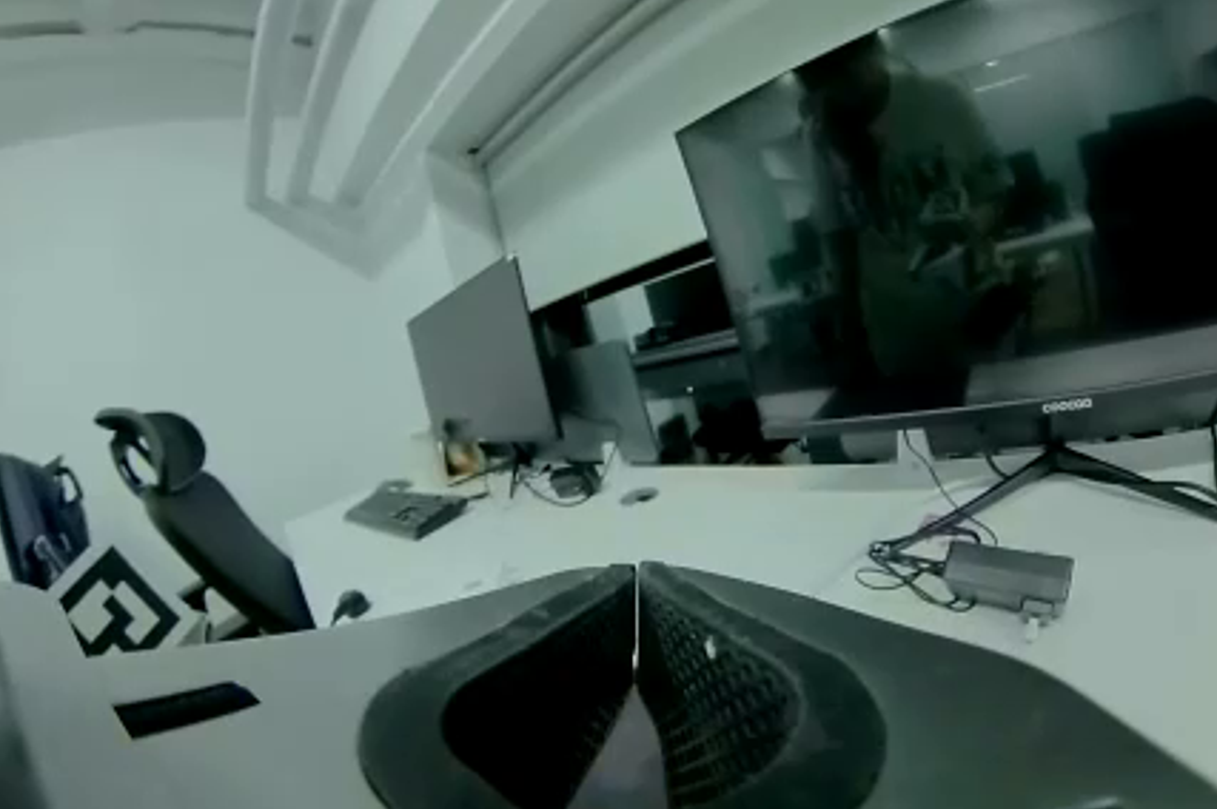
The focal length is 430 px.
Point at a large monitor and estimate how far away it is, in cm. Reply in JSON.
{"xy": [474, 343], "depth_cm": 88.7}
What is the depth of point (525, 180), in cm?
123.0
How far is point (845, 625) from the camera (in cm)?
6.6
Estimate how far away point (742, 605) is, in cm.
7.8
